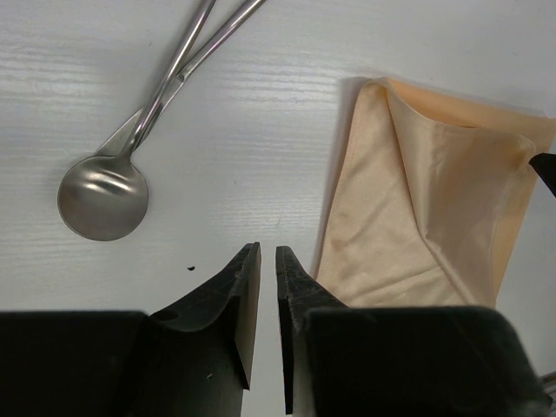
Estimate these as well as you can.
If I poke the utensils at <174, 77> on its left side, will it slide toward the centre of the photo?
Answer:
yes
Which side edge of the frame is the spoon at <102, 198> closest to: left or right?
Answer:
left
